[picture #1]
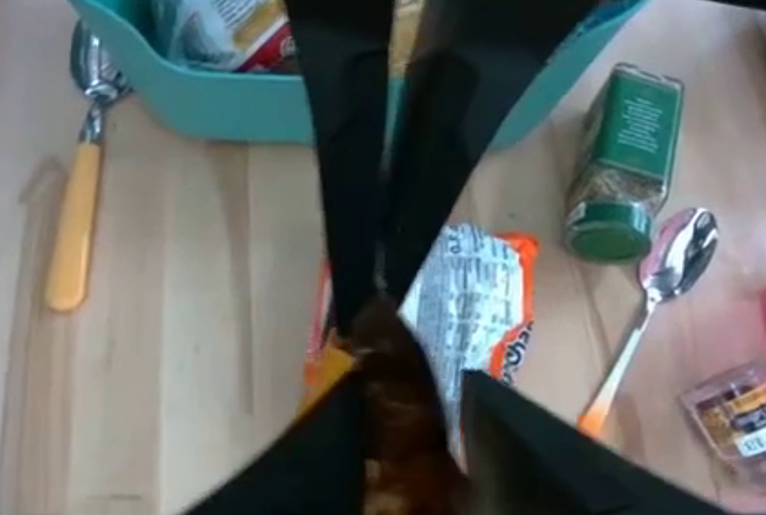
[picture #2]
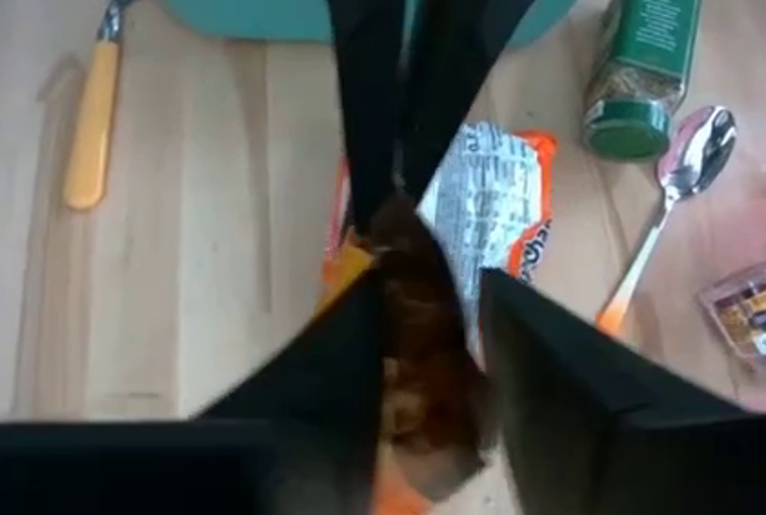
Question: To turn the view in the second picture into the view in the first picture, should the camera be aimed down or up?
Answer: up

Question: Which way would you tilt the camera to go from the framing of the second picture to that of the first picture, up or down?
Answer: up

